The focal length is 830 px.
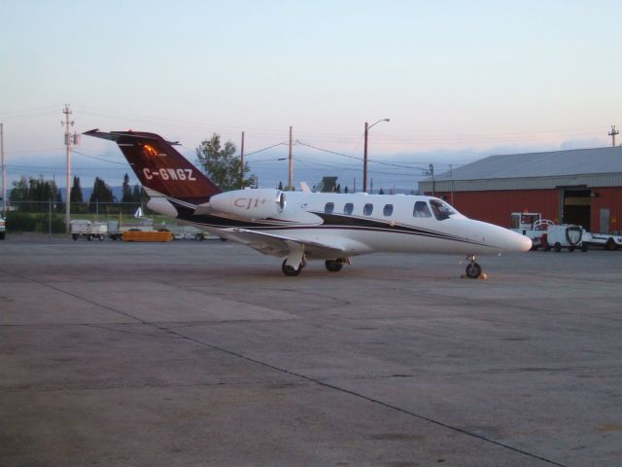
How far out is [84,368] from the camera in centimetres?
988

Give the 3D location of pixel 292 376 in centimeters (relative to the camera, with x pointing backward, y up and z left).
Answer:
(-961, -164, 22)

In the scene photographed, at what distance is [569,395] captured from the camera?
8.75 meters

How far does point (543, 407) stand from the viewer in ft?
26.9

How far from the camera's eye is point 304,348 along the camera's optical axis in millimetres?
11586

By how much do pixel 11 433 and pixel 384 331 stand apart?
293 inches

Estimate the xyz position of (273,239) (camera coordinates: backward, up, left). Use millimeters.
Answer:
(-23328, -177, 1046)

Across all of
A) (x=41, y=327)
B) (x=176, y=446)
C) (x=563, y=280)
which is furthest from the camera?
(x=563, y=280)

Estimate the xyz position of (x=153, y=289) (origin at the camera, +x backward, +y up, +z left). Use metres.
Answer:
(-20.06, -1.34, 3.80)

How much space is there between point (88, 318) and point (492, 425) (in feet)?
29.2

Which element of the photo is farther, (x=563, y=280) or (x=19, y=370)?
(x=563, y=280)

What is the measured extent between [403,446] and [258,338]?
234 inches

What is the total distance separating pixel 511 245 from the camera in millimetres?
23609

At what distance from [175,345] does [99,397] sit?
331 cm

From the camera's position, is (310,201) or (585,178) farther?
(585,178)

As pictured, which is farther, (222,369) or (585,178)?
(585,178)

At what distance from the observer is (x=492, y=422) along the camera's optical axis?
756cm

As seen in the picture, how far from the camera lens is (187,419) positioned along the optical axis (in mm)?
7531

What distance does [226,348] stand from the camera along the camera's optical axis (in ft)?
37.7

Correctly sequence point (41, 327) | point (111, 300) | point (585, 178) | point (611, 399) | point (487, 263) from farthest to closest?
1. point (585, 178)
2. point (487, 263)
3. point (111, 300)
4. point (41, 327)
5. point (611, 399)

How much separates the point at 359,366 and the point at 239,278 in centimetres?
1366

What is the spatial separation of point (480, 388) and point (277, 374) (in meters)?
2.33

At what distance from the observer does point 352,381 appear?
932cm
